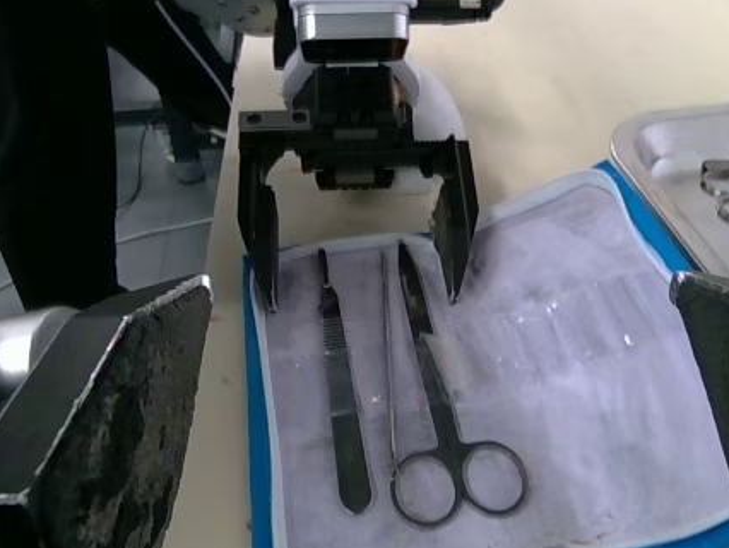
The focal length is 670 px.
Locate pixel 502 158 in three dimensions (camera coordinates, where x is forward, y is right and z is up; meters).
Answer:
(0.365, 0.075, 0.063)

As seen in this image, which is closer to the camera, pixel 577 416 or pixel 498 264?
pixel 577 416

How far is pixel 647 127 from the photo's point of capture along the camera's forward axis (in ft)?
1.145

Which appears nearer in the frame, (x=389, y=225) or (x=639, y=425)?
(x=639, y=425)

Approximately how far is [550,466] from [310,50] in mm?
174

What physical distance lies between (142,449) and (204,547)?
0.524 ft

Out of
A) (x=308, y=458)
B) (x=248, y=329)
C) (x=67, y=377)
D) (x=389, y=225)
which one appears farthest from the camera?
(x=389, y=225)

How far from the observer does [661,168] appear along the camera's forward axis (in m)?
0.352

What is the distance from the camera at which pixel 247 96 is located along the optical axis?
41.8 centimetres

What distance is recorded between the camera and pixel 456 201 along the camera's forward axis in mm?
287

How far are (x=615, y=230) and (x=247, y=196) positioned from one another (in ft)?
0.544

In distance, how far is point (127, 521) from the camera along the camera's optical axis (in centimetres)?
6.9

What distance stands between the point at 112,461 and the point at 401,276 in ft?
0.754

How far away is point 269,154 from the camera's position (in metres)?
0.296

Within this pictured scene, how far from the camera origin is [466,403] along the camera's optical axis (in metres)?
0.245

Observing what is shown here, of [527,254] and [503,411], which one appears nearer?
[503,411]

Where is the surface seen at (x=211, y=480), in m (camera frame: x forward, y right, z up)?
(0.231, -0.052, -0.070)

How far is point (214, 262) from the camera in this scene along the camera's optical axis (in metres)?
0.309

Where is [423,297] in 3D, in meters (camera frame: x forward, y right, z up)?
(0.284, 0.025, -0.009)

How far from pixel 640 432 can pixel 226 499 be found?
143 millimetres

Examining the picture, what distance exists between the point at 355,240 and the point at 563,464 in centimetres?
13.6

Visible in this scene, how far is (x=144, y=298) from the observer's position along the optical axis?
3.19 inches

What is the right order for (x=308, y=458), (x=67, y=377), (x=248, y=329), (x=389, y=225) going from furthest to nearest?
(x=389, y=225)
(x=248, y=329)
(x=308, y=458)
(x=67, y=377)
